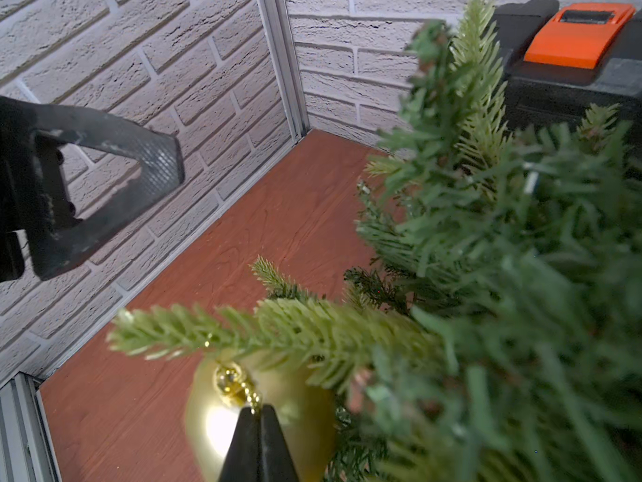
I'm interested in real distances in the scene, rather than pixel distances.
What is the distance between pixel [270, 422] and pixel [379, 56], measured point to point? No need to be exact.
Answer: Approx. 53 cm.
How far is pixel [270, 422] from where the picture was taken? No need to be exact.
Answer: Approx. 8 cm.
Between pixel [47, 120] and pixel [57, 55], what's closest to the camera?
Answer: Pixel [47, 120].
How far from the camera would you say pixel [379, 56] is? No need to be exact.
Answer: Approx. 51 cm.
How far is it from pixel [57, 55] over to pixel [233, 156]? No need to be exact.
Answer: Approx. 35 cm.
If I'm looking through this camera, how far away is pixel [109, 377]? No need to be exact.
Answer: Approx. 44 cm.
